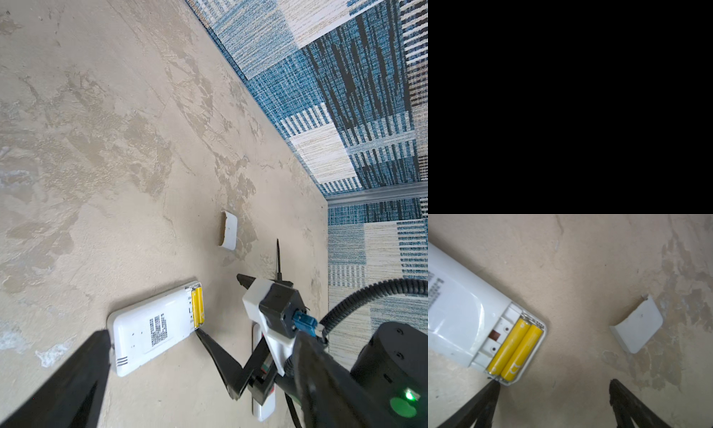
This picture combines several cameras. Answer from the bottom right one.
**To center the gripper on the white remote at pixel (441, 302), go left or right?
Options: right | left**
left

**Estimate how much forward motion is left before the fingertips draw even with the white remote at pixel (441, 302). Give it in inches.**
0.4 inches

